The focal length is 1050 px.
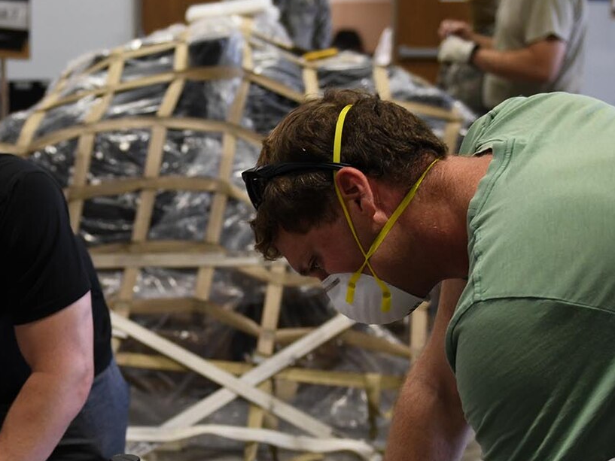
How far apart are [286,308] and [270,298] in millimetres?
143

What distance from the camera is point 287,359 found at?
3.39m

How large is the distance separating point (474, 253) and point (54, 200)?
98cm

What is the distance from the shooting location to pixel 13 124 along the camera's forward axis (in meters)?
3.88

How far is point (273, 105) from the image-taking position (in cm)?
391

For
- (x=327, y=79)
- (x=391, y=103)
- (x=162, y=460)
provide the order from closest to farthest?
(x=391, y=103), (x=162, y=460), (x=327, y=79)

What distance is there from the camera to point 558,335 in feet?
3.38

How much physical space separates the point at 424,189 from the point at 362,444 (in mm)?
2073

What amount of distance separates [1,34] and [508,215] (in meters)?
3.40

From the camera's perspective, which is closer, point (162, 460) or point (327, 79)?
point (162, 460)

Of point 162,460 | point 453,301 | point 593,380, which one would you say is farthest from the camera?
point 162,460

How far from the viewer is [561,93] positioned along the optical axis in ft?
4.22

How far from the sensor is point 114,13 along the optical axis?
7667mm

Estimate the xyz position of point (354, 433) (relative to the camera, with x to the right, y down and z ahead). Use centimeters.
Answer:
(16, 69, 353)

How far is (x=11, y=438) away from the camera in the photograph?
1777 millimetres

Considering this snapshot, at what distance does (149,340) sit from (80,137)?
2.64 ft

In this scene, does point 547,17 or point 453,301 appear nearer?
point 453,301

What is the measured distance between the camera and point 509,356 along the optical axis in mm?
1040

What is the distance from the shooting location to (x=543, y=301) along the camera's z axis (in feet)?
3.39

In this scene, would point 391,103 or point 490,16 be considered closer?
point 391,103

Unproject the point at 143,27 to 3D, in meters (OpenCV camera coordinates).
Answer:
(-1.19, -1.46, 7.70)

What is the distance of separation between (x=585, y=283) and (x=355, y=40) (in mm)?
7441

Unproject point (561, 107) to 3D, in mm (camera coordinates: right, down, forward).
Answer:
(293, -140, 1289)
